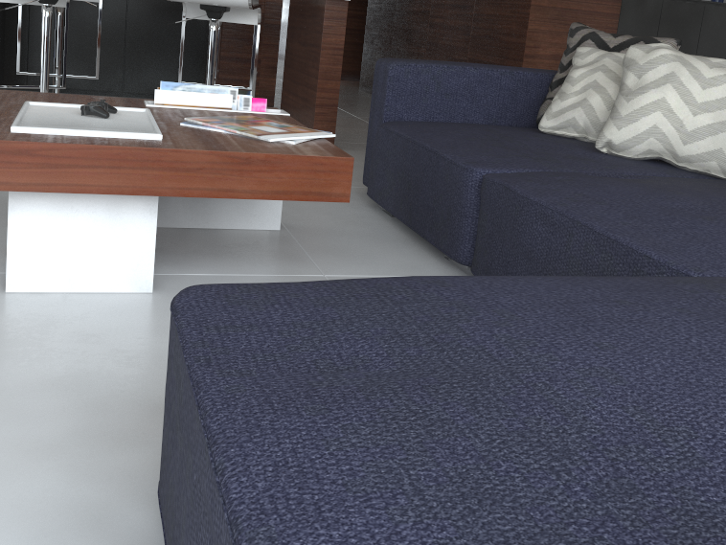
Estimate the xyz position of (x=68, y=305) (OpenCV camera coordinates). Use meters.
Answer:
(-0.61, 0.07, 1.74)

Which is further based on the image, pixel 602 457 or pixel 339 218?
pixel 339 218

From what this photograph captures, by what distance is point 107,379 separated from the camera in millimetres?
1444

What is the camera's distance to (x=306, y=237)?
8.00ft

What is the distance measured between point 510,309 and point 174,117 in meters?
1.33

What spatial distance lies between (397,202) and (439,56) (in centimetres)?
325

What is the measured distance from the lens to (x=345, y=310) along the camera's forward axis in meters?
1.02

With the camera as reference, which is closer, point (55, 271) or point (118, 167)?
point (118, 167)

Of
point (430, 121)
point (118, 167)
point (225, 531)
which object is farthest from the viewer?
point (430, 121)

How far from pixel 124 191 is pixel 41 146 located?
0.18 metres

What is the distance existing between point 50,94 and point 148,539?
5.21ft

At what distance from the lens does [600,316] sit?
3.36ft

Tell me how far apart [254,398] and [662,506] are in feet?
1.12

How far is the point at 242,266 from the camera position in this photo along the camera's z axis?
6.93ft

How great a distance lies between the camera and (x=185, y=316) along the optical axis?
97 centimetres

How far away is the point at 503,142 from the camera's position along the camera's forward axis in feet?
8.10

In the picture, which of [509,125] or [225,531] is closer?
[225,531]

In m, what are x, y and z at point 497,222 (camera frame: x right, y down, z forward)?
(0.32, -0.12, 2.02)

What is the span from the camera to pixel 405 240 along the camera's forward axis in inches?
99.2

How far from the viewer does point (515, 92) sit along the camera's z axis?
3002 mm

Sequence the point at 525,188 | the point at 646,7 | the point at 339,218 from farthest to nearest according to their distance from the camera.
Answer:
1. the point at 646,7
2. the point at 339,218
3. the point at 525,188

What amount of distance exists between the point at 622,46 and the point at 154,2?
309cm

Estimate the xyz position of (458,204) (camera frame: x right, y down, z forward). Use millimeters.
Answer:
(247, -177, 2204)
